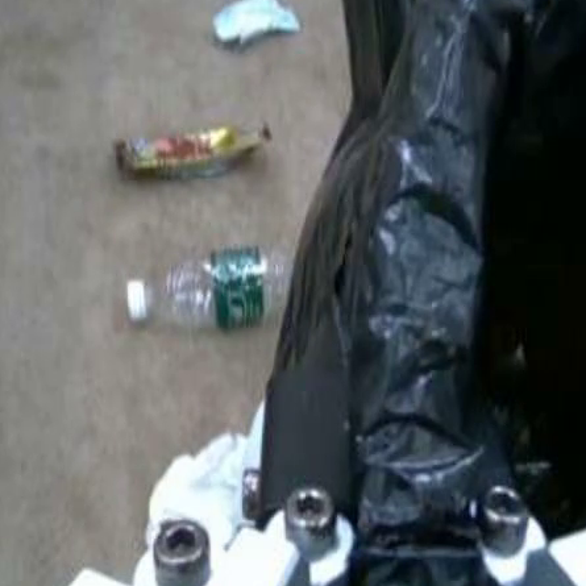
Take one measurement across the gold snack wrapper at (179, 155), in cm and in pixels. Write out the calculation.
True span ≈ 18.7 cm
Edge pixels: (117, 164), (262, 144)
Span in the image = sqrt((262 - 117)^2 + (164 - 144)^2) = 146 px
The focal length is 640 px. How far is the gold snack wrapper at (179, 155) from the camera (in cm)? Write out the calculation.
Distance = focal length * true span / span in the image = 640 * 18.7 / 146 = 82.0 cm
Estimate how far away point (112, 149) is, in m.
0.831
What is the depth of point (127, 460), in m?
0.621
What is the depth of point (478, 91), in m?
0.121
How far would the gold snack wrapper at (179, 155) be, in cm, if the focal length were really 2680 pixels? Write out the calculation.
Distance = focal length * true span / span in the image = 2680 * 18.7 / 146 = 343.3 cm
